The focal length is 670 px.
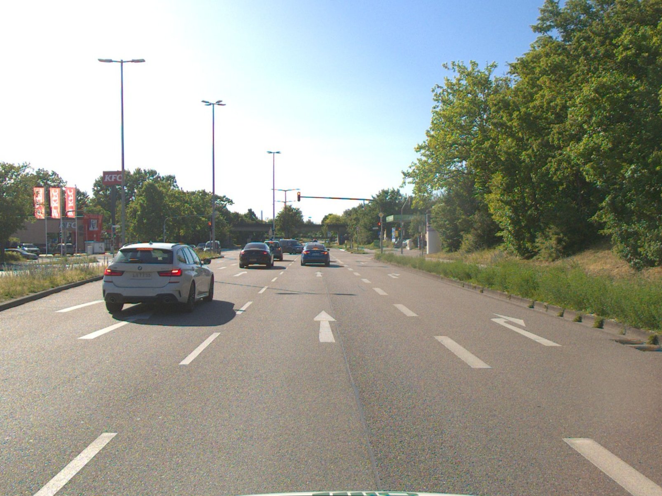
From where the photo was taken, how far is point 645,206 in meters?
20.7

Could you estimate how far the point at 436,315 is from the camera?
14431mm

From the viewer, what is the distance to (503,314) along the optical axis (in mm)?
14858

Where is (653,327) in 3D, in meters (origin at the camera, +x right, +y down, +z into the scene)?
(5.40, 1.27, 11.22)

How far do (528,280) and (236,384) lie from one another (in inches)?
483

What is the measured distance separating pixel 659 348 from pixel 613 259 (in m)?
15.7

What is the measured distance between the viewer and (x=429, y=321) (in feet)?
43.2

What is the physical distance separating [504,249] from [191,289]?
28.2 meters

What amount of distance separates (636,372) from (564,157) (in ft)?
49.4

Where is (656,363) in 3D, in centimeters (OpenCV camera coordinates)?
(429, 145, 881)

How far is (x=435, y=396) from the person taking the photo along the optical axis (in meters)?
6.79

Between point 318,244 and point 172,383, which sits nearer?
point 172,383

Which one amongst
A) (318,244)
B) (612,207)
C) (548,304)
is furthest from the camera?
(318,244)

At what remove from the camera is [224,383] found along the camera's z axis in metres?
7.17

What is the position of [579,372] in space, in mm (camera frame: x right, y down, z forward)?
(3030, 1444, 8152)

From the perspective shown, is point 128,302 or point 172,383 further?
point 128,302

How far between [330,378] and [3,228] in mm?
57013

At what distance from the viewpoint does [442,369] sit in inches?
330

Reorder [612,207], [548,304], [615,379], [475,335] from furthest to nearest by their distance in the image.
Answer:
[612,207] > [548,304] > [475,335] > [615,379]

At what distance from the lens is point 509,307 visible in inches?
647

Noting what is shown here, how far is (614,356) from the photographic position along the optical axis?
9380 millimetres

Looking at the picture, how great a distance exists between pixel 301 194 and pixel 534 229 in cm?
3304

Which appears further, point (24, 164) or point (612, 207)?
point (24, 164)
